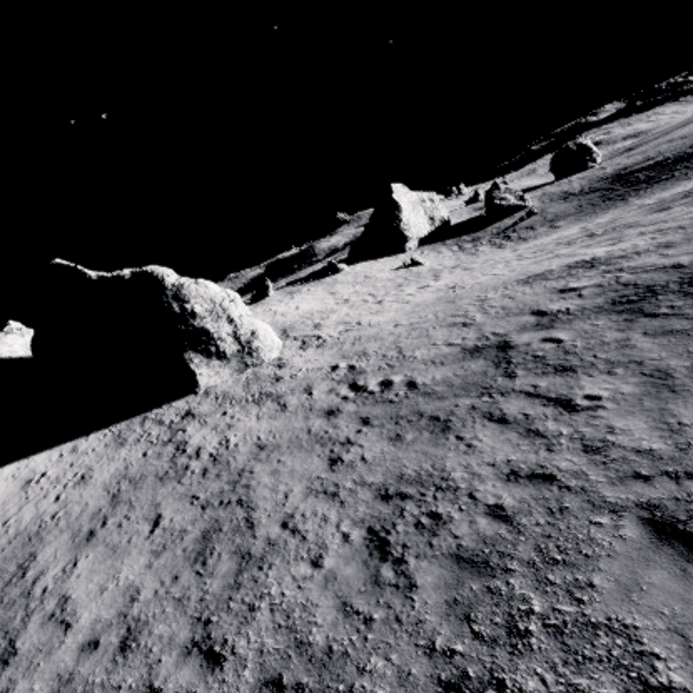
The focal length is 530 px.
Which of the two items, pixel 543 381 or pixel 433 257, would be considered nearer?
pixel 543 381

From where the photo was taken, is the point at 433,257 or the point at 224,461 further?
the point at 433,257

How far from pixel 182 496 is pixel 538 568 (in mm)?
9137

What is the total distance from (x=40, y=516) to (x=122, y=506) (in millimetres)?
3299

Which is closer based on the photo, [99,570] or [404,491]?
[404,491]

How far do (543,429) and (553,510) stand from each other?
247 cm

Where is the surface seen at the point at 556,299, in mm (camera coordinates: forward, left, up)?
(17999, -6515, 1422)

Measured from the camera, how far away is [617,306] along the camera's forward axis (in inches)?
598

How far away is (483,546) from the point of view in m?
7.93

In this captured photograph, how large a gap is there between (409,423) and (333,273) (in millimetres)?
42008

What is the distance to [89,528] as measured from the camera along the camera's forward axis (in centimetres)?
1321

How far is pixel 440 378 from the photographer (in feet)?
49.4

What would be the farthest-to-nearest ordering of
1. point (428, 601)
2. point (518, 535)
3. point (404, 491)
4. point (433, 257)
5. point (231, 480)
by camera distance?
point (433, 257)
point (231, 480)
point (404, 491)
point (518, 535)
point (428, 601)

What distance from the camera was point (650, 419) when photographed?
9.47m

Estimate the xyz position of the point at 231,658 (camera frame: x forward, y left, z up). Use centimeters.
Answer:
(746, 170, -456)

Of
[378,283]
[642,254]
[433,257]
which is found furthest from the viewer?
[433,257]

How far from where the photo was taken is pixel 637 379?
35.8 ft

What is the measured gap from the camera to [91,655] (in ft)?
27.9

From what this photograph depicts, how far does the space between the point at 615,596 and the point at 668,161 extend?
179 feet

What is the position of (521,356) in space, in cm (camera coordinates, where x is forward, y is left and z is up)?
(1428, -435, -30)

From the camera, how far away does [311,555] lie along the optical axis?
9.23m

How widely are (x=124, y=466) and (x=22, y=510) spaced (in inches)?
133

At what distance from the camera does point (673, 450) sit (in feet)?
27.9
